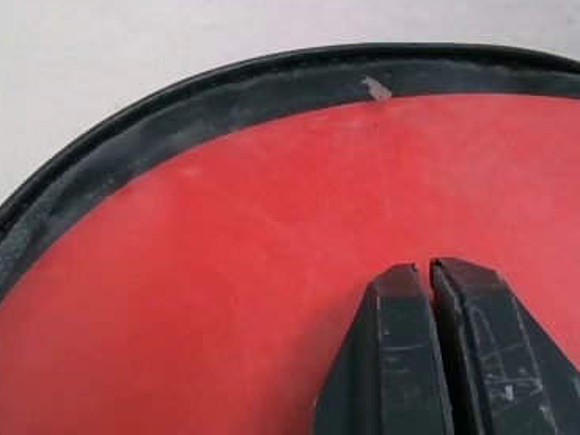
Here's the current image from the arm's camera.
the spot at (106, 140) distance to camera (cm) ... 13.1
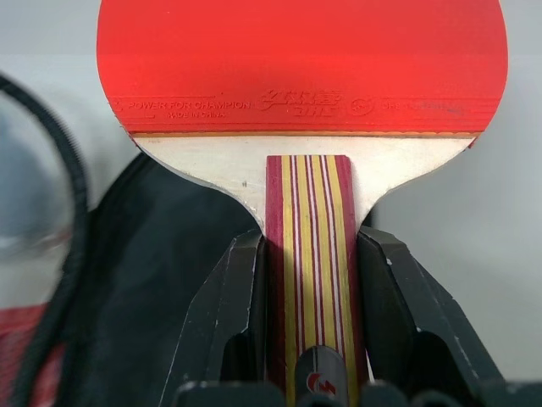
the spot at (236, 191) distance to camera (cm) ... 10.1
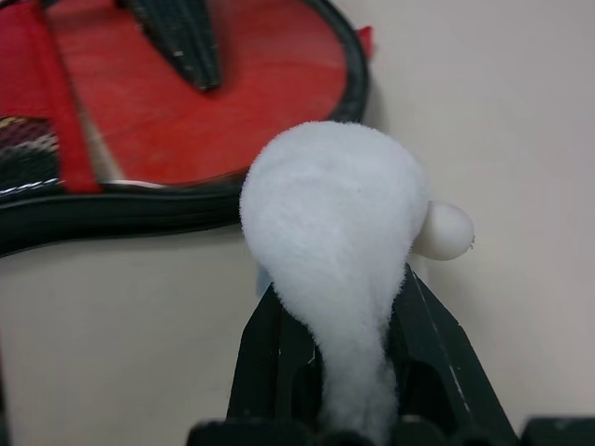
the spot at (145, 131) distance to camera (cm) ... 16.6
